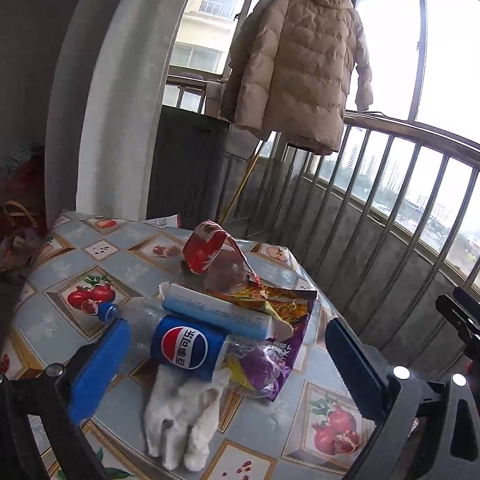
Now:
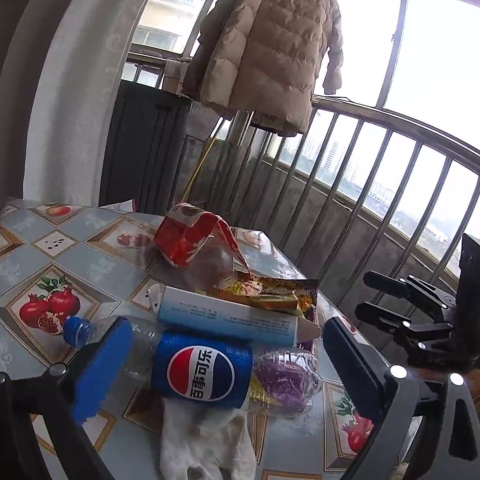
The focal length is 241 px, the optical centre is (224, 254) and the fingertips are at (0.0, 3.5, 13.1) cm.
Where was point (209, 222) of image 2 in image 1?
[220, 239]
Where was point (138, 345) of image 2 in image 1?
[149, 325]
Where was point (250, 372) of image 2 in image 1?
[220, 351]
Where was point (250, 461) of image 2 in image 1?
[211, 424]
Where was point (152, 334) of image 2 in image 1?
[158, 318]
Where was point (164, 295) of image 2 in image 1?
[169, 290]
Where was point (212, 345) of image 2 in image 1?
[196, 328]
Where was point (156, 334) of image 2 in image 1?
[160, 316]
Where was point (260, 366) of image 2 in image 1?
[239, 352]
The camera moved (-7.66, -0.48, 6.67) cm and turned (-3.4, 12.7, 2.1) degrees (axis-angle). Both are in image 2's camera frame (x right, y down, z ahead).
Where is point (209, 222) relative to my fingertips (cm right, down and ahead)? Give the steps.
In image 1: (220, 239)
Lens distortion: small
Without the rotation = (220, 239) rotated by (3.4, -12.7, -2.1) degrees = (164, 225)
Parallax in x = 164 - 209 = -45 px
Pixels from centre = 164 - 224 = -60 px
Depth = (focal length · move right - pixels from centre · move ahead) / parallax = (241 · (-7.66) - (-60) · 6.67) / (-45) = (-1846.06 - (-400.2)) / (-45) = -1445.86 / (-45) = 32.1 cm
Right of the camera = (x - centre x) · depth / focal length = (209 - 224) · 32.1 / 241 = -2.0 cm
Down from the camera = (y - centre y) · depth / focal length = (222 - 254) · 32.1 / 241 = -4.3 cm
From the fingertips = (right, down, depth) - fingertips = (-2.0, -4.3, 32.1) - (0.0, 3.5, 13.1) = (-2.0, -7.8, 19.0) cm
Is that point where the fingertips would close? no
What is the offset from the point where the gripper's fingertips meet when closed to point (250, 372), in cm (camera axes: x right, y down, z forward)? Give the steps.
In image 1: (220, 351)
Lens distortion: large, but it has little effect on this depth
Without the rotation = (220, 351) rotated by (3.4, -12.7, -2.1) degrees = (170, 338)
Parallax in x = 170 - 250 = -80 px
Pixels from centre = 170 - 224 = -54 px
Depth = (focal length · move right - pixels from centre · move ahead) / parallax = (241 · (-7.66) - (-54) · 6.67) / (-80) = (-1846.06 - (-360.18)) / (-80) = -1485.88 / (-80) = 18.6 cm
Right of the camera ≈ 2.2 cm
Down from the camera ≈ 10.0 cm
From the fingertips = (right, down, depth) - fingertips = (2.2, 10.0, 18.6) - (0.0, 3.5, 13.1) = (2.2, 6.5, 5.5) cm
Is that point where the fingertips would close? no
